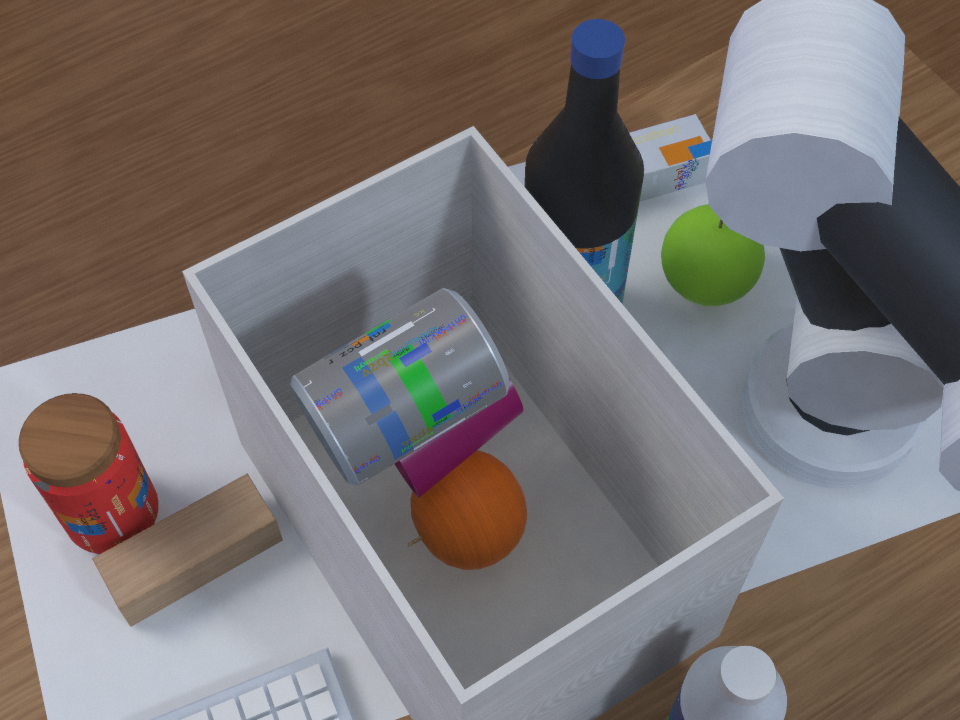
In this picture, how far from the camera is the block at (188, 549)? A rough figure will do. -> From where the picture was taken, the block at (188, 549) is about 88 centimeters away.
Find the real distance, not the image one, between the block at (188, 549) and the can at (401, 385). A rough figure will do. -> In the real scene, the block at (188, 549) and the can at (401, 385) are separated by 23 centimeters, point to point.
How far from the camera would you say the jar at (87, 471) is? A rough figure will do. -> The distance between the camera and the jar at (87, 471) comes out to 82 centimeters.
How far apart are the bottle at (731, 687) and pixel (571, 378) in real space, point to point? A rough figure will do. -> Measured point to point, the bottle at (731, 687) and pixel (571, 378) are 24 centimeters apart.
